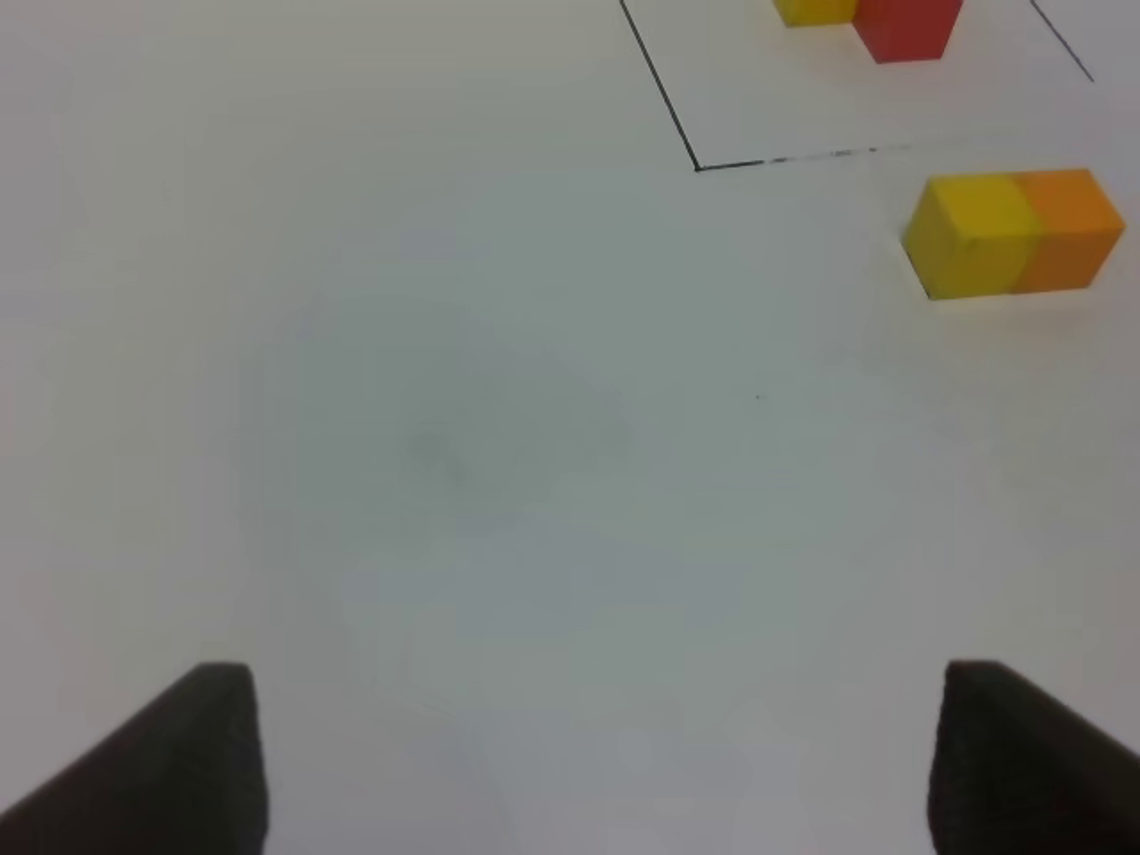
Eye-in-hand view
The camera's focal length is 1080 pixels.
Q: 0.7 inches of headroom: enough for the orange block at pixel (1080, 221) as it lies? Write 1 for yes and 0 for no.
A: 0
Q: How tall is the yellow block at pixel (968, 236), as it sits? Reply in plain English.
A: In this pose, the height of the yellow block at pixel (968, 236) is 1.4 inches.
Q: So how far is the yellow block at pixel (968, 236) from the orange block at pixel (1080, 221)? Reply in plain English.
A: In the real scene, the yellow block at pixel (968, 236) and the orange block at pixel (1080, 221) are separated by 2.0 inches, point to point.
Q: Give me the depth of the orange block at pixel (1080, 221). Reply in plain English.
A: The estimated depth of the orange block at pixel (1080, 221) from the camera is 18.3 inches.
